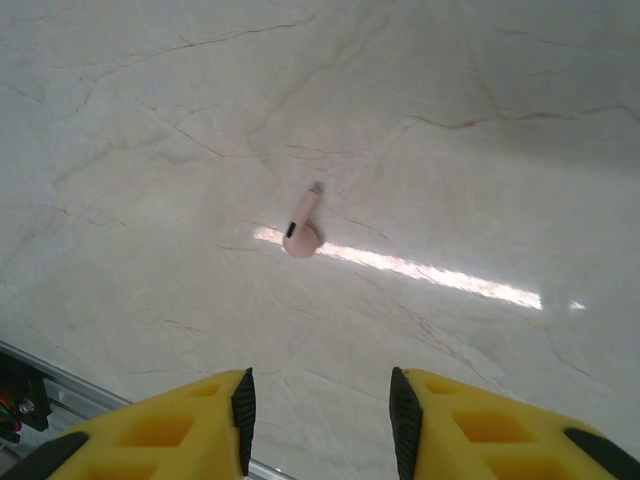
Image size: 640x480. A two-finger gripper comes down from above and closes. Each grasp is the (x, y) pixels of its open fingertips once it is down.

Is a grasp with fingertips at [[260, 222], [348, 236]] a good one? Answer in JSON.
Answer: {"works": true}

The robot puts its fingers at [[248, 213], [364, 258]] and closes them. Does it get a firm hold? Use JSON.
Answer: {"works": true}

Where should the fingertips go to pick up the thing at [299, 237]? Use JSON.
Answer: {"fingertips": [[268, 216], [339, 228]]}

